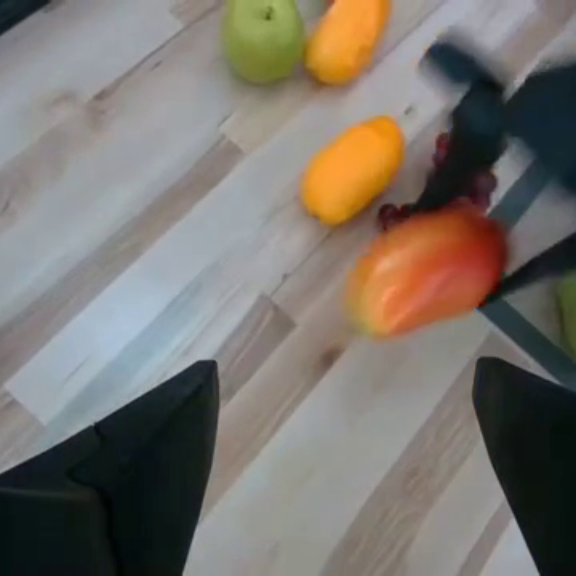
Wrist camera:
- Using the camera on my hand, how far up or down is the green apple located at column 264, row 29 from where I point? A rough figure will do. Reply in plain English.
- Shift 11 centimeters up to line up.
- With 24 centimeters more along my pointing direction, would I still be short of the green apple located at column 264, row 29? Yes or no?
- Yes.
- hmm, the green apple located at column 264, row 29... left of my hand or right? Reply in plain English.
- For the green apple located at column 264, row 29, it's left.
